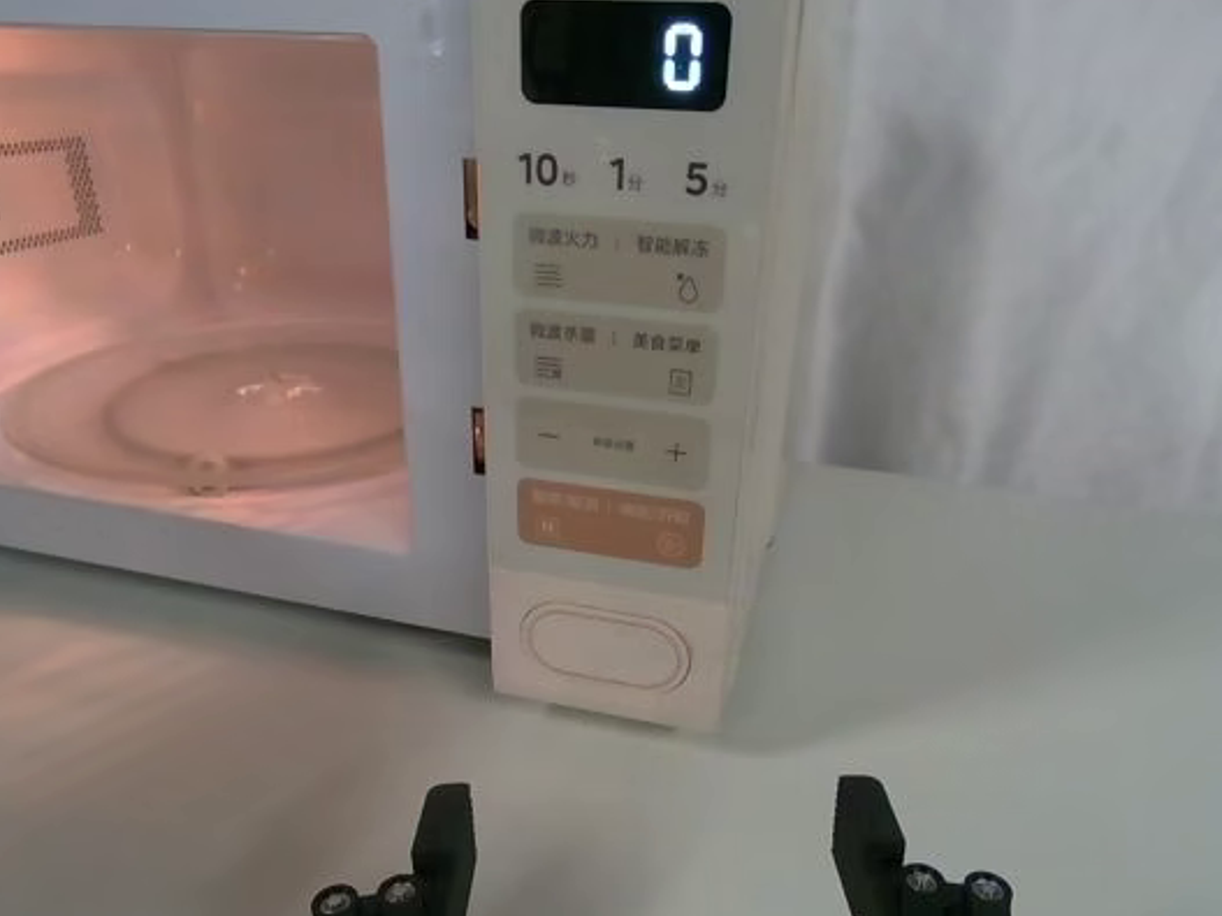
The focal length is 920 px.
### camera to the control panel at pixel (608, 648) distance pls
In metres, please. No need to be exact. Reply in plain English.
In this image, the depth of the control panel at pixel (608, 648) is roughly 0.30 metres.

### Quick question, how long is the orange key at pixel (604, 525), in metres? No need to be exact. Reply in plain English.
The longest measurement of the orange key at pixel (604, 525) is around 0.06 metres.

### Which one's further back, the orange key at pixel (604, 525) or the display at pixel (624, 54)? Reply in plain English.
When the orange key at pixel (604, 525) and the display at pixel (624, 54) are compared by camera distance, the farther is the orange key.

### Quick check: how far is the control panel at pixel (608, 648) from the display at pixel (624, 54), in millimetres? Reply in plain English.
The distance of the control panel at pixel (608, 648) from the display at pixel (624, 54) is about 177 millimetres.

